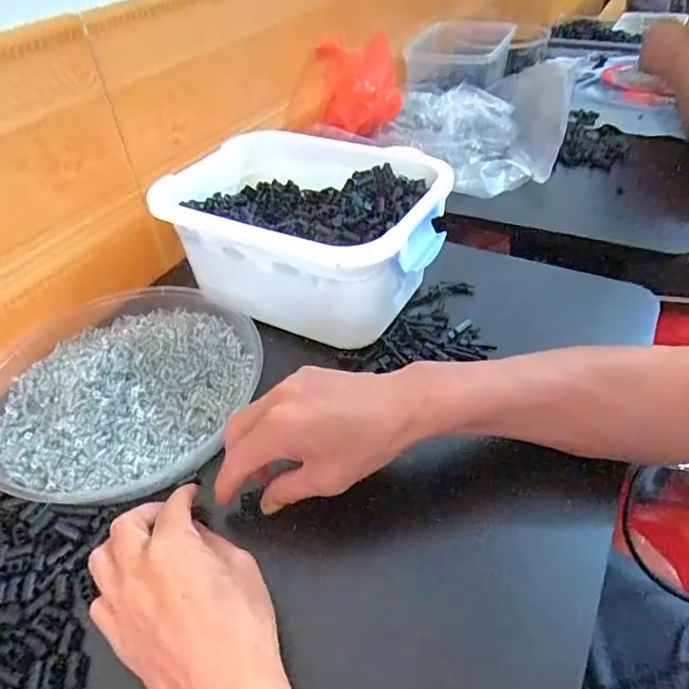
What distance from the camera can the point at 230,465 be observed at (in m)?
0.34

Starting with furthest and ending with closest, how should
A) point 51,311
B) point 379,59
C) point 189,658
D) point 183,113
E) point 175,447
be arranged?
point 379,59, point 183,113, point 51,311, point 175,447, point 189,658

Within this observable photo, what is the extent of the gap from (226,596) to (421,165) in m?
0.41

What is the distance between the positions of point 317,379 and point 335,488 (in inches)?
2.84

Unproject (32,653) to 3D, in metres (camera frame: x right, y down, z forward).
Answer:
(-0.182, 0.180, 0.298)

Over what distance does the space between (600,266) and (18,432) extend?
82.7cm

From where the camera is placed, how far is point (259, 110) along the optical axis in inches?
27.42

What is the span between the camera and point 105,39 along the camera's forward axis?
461mm

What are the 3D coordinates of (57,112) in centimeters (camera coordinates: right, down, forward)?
(-24.7, -19.9, 44.9)

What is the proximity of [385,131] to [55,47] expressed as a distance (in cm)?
49.6

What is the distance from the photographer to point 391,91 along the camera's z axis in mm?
756

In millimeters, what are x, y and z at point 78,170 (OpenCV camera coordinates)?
(-244, -160, 478)

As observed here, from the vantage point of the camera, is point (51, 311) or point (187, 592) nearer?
point (187, 592)

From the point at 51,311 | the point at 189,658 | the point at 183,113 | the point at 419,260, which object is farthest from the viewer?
the point at 183,113

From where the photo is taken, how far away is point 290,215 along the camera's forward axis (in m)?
0.55

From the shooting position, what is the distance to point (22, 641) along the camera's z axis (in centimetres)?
30.3

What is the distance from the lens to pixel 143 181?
0.54 meters

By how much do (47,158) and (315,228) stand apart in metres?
0.24

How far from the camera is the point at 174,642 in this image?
0.26 m

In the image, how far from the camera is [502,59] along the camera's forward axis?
43.08 inches

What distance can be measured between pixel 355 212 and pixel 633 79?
80.9 centimetres

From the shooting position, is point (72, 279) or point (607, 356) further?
point (72, 279)

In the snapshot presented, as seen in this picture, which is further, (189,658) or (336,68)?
(336,68)
